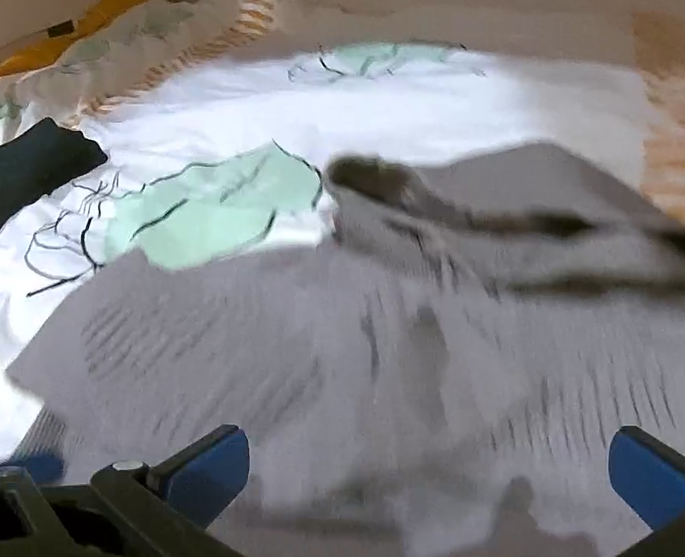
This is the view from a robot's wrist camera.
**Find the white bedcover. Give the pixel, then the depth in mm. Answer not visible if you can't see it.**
(x=501, y=111), 555 mm

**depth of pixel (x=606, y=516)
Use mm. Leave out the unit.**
180

